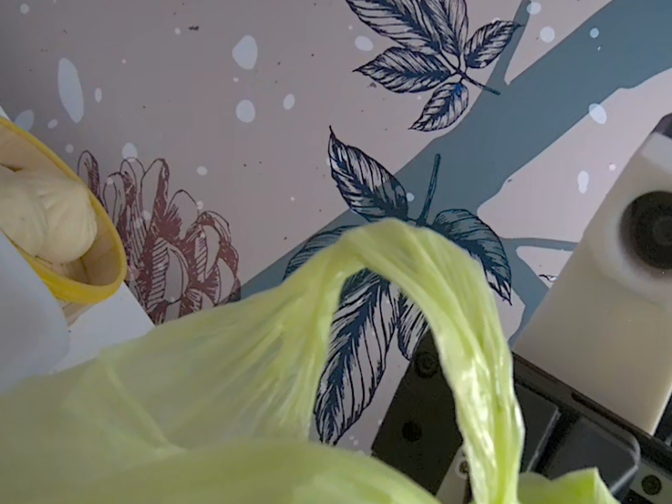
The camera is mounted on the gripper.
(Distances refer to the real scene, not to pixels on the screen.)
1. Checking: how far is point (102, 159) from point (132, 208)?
about 2.4 in
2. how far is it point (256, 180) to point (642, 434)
about 25.6 in
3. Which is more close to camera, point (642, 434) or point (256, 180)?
point (642, 434)
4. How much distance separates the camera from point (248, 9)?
about 30.5 in
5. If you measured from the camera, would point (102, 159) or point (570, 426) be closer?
point (570, 426)
